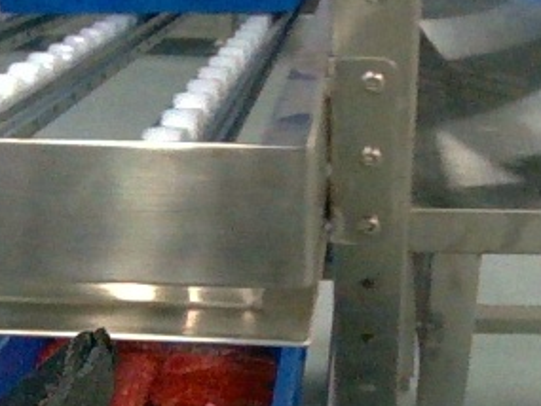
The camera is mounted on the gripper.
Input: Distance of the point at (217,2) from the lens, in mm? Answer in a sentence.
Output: Its depth is about 789 mm.
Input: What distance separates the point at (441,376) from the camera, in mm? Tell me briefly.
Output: 621 mm or so.
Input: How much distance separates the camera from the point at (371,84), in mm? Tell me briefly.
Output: Estimated at 433 mm.
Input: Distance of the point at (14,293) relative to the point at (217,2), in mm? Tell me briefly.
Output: About 491 mm.
